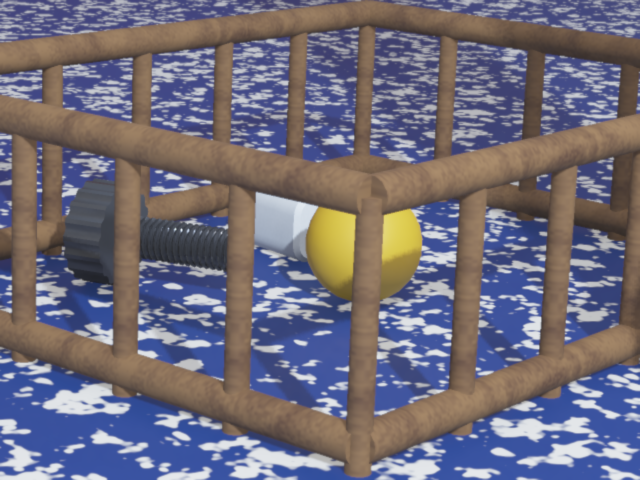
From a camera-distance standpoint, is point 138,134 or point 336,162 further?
point 336,162

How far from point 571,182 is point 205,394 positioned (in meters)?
0.130

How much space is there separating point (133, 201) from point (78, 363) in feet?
0.189

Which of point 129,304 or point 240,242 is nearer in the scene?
point 240,242

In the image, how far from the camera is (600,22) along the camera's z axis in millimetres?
1479

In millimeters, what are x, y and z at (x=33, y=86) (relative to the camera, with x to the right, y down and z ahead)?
(-166, -89, 1111)

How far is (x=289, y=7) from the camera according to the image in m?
1.491

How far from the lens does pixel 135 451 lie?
54.8cm

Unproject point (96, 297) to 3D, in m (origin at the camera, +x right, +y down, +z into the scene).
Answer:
(-0.081, 0.021, 0.697)

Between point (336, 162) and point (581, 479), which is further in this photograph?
point (336, 162)

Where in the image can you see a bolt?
(156, 237)

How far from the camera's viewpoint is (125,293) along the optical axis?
1.917 feet

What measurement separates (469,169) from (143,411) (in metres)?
0.125

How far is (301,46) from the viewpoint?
84.3cm

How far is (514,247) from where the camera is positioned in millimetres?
792

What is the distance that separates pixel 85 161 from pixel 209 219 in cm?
12.5

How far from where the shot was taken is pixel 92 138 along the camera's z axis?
0.578 meters

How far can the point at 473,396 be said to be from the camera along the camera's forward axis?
570mm
